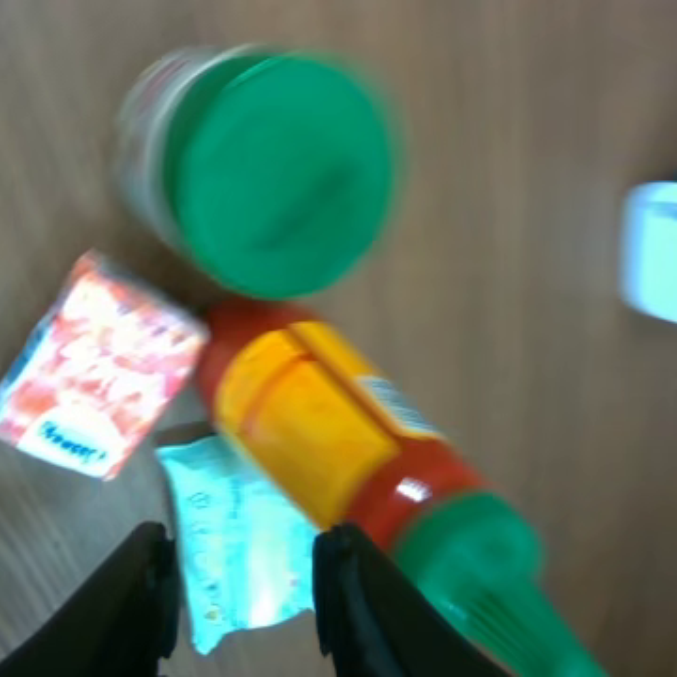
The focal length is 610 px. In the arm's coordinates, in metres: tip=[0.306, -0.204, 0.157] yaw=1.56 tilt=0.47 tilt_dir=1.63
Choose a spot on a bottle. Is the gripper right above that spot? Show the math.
Bottle: at (309, 410)
Spot straight below the gripper: (54, 263)
Offset right in the picture ≈ 0.058 m
Offset up in the picture ≈ -0.029 m
Picture right, in the arm's axes = (cos(yaw), sin(yaw)) = (cos(1.56), sin(1.56)) = (0.011, 1.000)
Picture up, in the arm's axes = (-sin(yaw), cos(yaw)) = (-1.000, 0.011)
Move = offset right × picture right + offset up × picture up = 0.058 × (0.011, 1.000) + (-0.029) × (-1.000, 0.011) = (0.030, 0.058) m
Goal = tip + move = (0.306, -0.204) + (0.030, 0.058) = (0.336, -0.146) m
Distance to move = √(0.030² + 0.058²) = 0.065 m
Lined up (within 0.02 m)? 0.065 ≥ 0.02, so no
